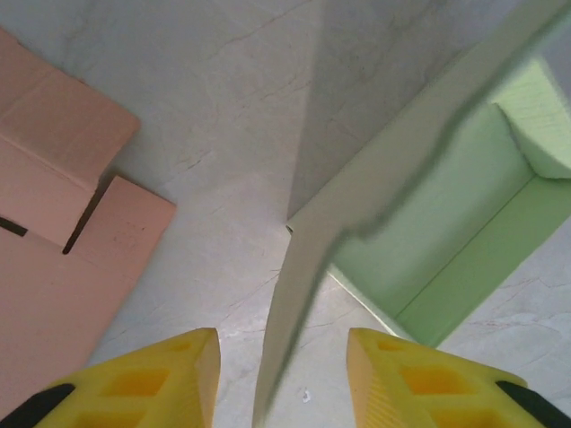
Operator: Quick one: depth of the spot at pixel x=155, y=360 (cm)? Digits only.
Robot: 7.2
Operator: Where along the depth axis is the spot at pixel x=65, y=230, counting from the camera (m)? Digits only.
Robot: 0.161
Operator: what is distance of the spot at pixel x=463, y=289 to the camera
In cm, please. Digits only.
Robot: 22.1
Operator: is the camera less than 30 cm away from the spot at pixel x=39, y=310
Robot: yes
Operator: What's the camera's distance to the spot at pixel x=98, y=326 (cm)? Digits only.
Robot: 18.5
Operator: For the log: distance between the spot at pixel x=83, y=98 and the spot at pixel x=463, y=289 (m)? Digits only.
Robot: 0.238
